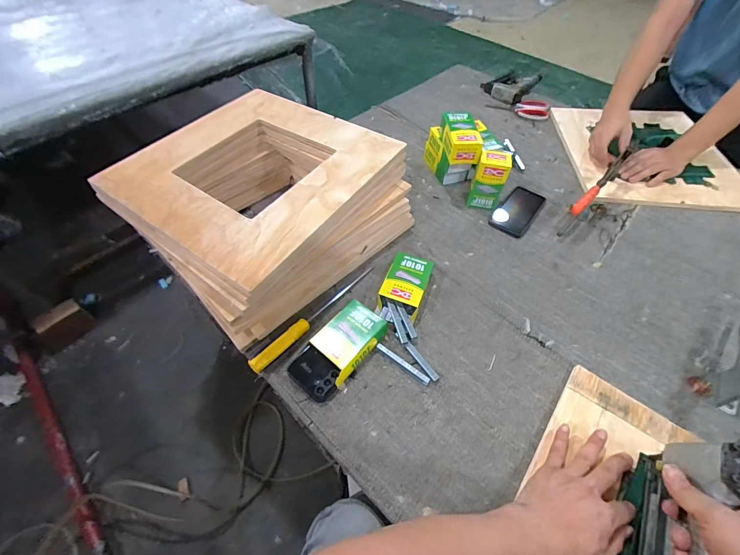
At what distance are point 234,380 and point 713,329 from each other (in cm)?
113.5

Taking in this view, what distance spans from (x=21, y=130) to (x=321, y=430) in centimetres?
92.9

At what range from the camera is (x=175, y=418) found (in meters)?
1.085

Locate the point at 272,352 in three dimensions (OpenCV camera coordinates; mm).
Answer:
(-154, 120, 552)

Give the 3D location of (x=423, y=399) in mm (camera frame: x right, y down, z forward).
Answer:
(82, 189, 534)

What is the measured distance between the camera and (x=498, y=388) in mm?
546

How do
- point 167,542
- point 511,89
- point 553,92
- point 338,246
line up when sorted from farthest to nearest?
point 553,92, point 511,89, point 167,542, point 338,246

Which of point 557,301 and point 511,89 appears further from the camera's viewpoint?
point 511,89

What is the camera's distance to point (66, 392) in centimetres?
100.3

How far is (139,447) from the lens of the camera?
101.9 cm

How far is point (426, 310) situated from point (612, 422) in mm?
319

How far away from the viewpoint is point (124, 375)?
3.547 ft

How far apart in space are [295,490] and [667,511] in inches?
31.26

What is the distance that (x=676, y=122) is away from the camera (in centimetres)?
101.6

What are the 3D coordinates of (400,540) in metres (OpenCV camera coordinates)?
(0.026, 0.230, 0.303)

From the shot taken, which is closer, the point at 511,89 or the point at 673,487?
the point at 673,487

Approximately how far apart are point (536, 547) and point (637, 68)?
1.057 metres

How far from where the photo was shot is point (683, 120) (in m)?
1.018

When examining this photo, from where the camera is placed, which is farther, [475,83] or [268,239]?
[475,83]

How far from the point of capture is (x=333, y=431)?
0.506 m

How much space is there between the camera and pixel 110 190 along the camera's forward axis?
0.571 metres

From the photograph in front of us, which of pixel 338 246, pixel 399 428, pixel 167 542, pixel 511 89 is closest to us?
pixel 399 428

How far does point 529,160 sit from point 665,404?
2.119 ft
